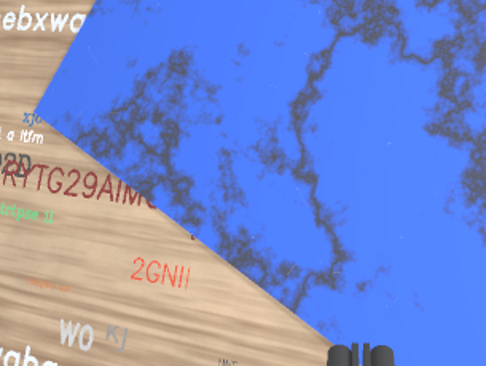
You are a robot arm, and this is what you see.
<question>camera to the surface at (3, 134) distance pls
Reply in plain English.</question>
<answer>Maybe 56.0 centimetres.</answer>
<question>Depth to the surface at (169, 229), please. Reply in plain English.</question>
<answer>It's roughly 47.6 centimetres from the lens.</answer>
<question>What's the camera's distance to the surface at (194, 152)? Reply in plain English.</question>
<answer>Estimated at 46.9 centimetres.</answer>
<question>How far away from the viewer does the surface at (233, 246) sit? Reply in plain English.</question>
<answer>Close to 44.8 centimetres.</answer>
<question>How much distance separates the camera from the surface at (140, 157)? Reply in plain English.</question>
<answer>49.1 centimetres.</answer>
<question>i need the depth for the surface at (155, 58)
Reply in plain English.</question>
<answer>49.4 centimetres from the camera.</answer>
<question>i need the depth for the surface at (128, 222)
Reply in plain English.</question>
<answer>It's 49.3 centimetres away.</answer>
